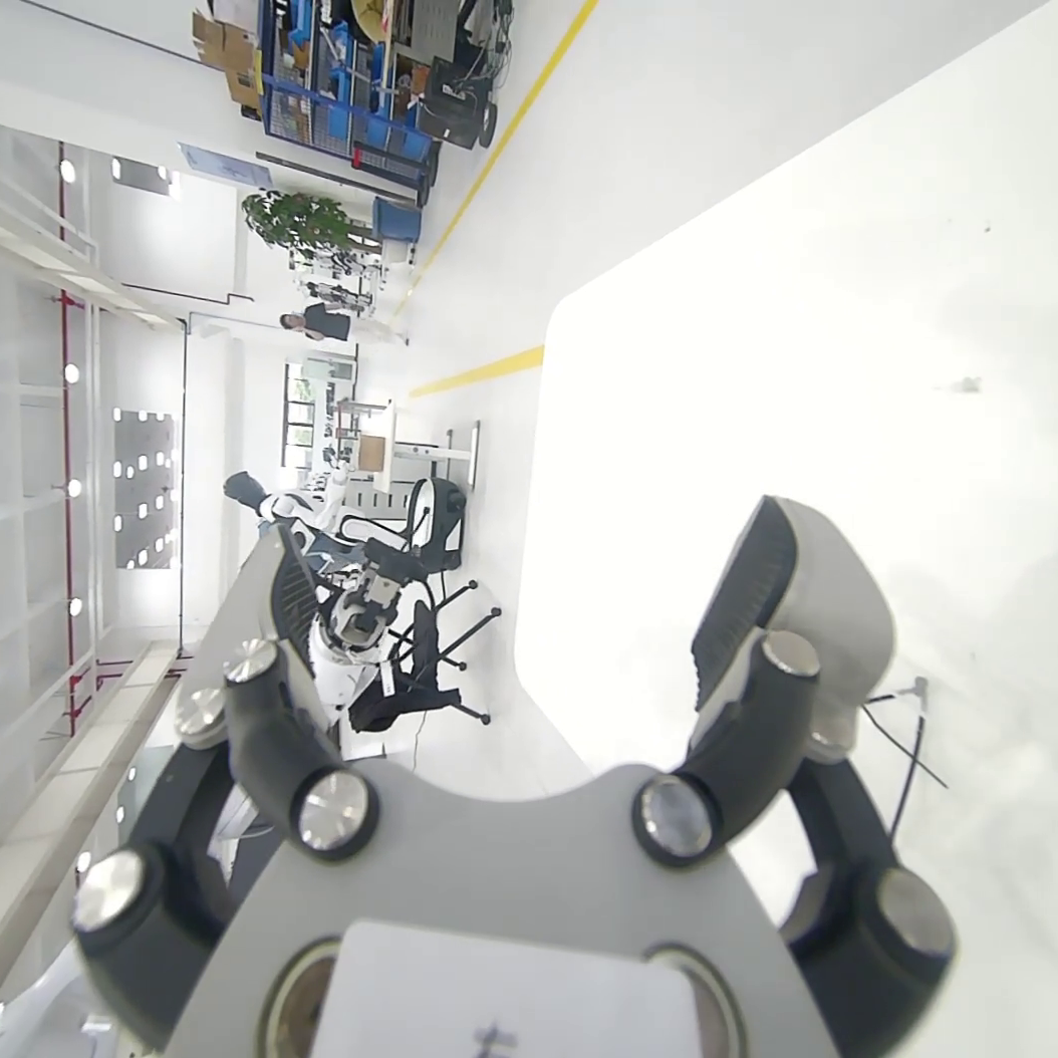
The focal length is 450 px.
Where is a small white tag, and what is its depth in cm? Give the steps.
Location: (411, 992)
Edge pixels: (329, 990), (691, 990)
Size in the image = 691 - 329 = 362 px
Actual size ≈ 3.5 cm
Distance from the camera = focal length * actual size / size in the image = 450 * 3.5 / 362 = 4.4 cm
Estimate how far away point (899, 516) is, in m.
0.251
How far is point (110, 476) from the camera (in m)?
5.747
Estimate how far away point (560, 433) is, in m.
0.630
